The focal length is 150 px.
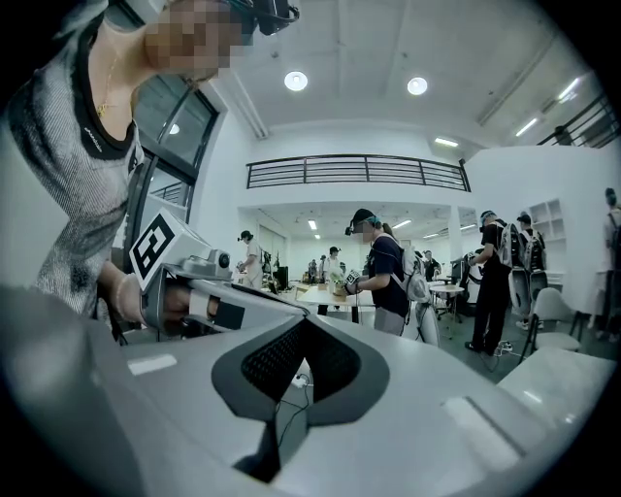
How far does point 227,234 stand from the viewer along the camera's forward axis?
120.06 inches

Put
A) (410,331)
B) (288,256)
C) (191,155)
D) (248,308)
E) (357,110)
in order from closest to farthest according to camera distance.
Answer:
(248,308) < (410,331) < (191,155) < (357,110) < (288,256)

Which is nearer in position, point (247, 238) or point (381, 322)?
point (381, 322)

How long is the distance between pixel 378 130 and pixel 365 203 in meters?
2.277

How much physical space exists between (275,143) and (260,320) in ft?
14.737

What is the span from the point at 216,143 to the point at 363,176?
3.232 m

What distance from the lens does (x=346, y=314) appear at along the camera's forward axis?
2629 millimetres

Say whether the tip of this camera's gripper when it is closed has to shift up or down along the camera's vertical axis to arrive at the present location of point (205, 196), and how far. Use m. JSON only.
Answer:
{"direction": "up", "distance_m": 0.917}

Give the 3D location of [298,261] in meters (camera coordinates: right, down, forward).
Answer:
(-0.389, 0.736, 6.049)

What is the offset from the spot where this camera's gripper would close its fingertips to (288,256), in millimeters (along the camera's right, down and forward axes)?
(-795, 488, 6014)

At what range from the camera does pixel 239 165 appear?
122.55 inches

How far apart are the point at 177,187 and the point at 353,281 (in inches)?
137.71

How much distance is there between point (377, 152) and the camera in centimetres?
316.3

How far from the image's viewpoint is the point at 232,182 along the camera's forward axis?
2995 millimetres

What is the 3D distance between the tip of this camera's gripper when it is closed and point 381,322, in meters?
1.070

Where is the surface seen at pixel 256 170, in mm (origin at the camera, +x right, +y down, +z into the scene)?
(-1331, -1920, 3491)

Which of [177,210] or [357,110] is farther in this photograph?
[357,110]

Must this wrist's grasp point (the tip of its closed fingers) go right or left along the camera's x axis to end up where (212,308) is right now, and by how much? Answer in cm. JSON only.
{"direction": "left", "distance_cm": 8.1}

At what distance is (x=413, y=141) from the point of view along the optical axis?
3.075 metres

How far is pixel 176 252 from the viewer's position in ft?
0.398

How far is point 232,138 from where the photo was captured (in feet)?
8.669

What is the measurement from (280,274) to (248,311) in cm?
581.3

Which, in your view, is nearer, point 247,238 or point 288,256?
point 247,238

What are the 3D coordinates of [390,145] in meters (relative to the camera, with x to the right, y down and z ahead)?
(2.184, -2.606, 3.141)

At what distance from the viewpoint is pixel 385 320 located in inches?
34.26

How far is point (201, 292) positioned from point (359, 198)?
330.9 cm

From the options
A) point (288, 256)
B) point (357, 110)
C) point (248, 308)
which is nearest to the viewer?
point (248, 308)
